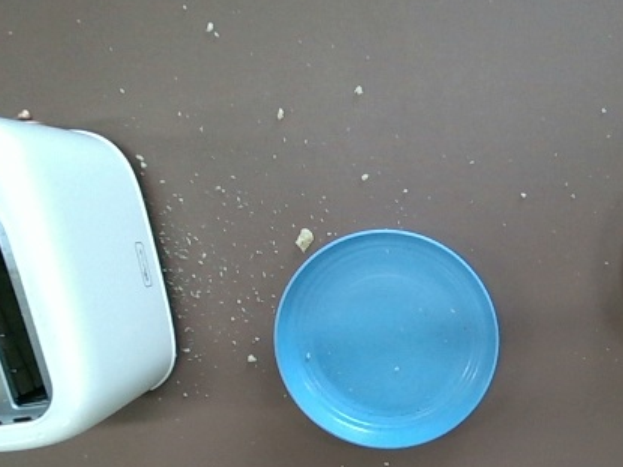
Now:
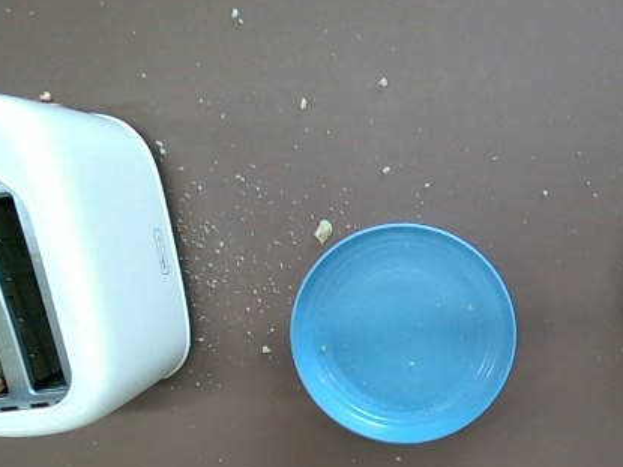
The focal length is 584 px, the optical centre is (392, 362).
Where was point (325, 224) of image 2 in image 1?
[305, 232]
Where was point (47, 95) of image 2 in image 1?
[25, 113]
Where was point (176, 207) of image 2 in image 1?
[158, 220]
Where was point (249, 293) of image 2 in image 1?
[234, 303]
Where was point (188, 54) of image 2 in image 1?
[165, 69]
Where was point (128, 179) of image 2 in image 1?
[107, 193]
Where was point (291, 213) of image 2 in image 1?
[272, 223]
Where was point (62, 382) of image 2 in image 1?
[44, 396]
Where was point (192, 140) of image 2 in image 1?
[172, 153]
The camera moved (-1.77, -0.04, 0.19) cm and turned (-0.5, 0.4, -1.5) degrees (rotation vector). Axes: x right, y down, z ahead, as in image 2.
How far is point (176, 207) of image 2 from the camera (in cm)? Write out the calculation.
Same point in image 1: (158, 220)
Lens distortion: small
With the camera's turn undone = (158, 220) rotated by (0.5, -0.4, 1.5) degrees = (157, 208)
Shift in x = 157 - 176 = -19 px
Pixels from centre = 157 - 392 = -235 px
Depth = (focal length * move right - pixels from centre * move ahead) / shift = (584 * (-1.77) - (-235) * 0.19) / (-19) = (-1033.68 - (-44.65)) / (-19) = -989.03 / (-19) = 52.1 cm
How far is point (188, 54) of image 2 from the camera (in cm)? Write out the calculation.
Same point in image 1: (165, 69)
Lens distortion: small
With the camera's turn undone = (165, 69) rotated by (0.5, -0.4, 1.5) degrees = (167, 56)
Shift in x = 167 - 188 = -21 px
Pixels from centre = 167 - 392 = -225 px
Depth = (focal length * move right - pixels from centre * move ahead) / shift = (584 * (-1.77) - (-225) * 0.19) / (-21) = (-1033.68 - (-42.75)) / (-21) = -990.93 / (-21) = 47.2 cm
